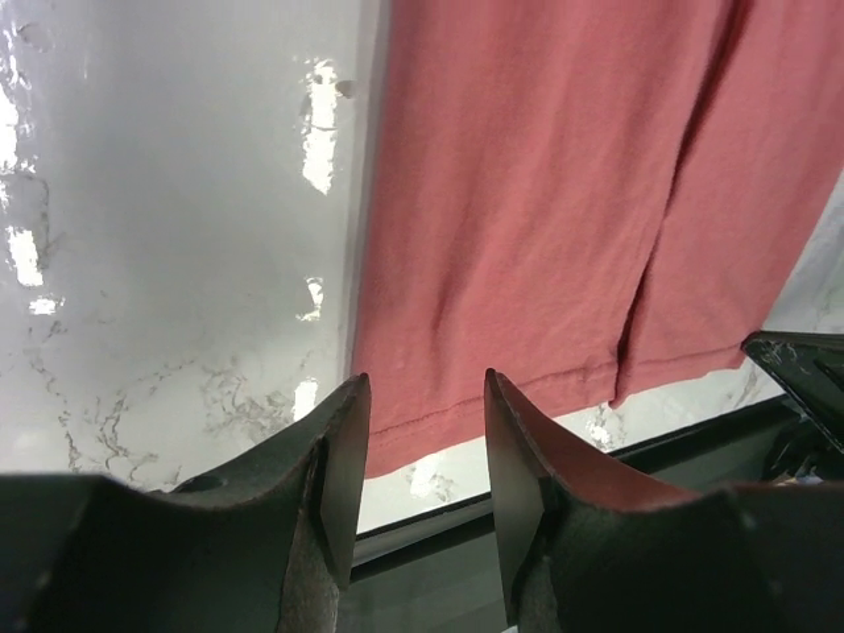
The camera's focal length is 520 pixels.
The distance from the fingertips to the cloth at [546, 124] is ninety-two millimetres.
